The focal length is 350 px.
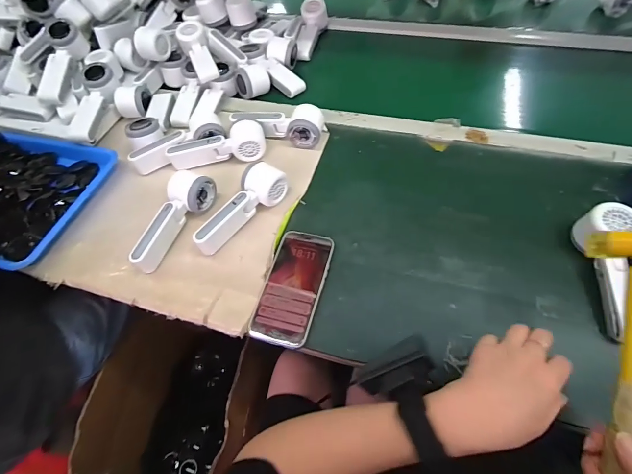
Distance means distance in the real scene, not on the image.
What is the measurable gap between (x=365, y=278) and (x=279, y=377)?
0.26 metres

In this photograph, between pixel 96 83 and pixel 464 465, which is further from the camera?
pixel 96 83

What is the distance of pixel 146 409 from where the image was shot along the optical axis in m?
0.88

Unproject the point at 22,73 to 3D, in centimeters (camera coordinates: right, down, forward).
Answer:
(-60.4, -33.7, 71.2)

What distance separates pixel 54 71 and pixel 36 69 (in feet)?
0.28

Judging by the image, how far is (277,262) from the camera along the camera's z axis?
0.49 metres

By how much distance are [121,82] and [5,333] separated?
0.54 meters

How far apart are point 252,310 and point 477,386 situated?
0.28m

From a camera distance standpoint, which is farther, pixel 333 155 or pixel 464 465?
pixel 333 155

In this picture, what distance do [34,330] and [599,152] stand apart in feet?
3.38

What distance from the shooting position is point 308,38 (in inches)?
31.21

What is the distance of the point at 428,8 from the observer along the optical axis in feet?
3.02

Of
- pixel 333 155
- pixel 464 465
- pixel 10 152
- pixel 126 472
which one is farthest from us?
pixel 126 472

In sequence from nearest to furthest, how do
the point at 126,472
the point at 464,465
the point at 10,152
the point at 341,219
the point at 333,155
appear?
the point at 464,465
the point at 341,219
the point at 333,155
the point at 10,152
the point at 126,472

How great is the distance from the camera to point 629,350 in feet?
0.99

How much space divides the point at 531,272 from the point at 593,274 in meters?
0.07

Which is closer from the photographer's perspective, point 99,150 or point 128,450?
point 99,150

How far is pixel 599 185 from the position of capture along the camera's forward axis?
527mm

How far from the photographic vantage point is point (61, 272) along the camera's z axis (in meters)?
0.52

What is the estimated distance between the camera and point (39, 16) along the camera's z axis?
28.71 inches

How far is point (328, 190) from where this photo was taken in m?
0.56

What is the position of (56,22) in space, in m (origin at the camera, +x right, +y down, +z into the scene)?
(-0.496, -0.410, 0.661)

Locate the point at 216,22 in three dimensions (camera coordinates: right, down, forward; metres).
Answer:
(-0.225, -0.485, 0.783)
